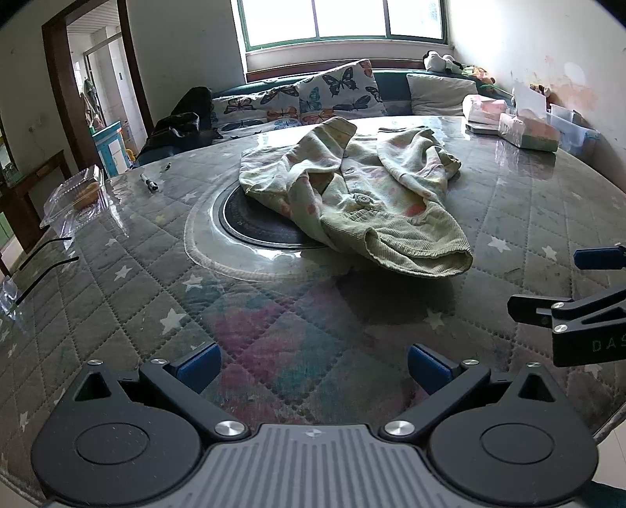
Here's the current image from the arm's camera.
Question: Compute the depth of the spot at 185,342 in camera coordinates.
A) 0.38 metres
B) 0.20 metres
C) 0.73 metres
D) 0.10 metres
Answer: B

Question: Which of the spot at 330,128 and the spot at 248,235 is at the front, depth-wise?
A) the spot at 248,235
B) the spot at 330,128
Answer: A

Question: Along the viewing direction, how far away is the spot at 216,306?
A) 0.11 metres
B) 0.22 metres
Answer: B

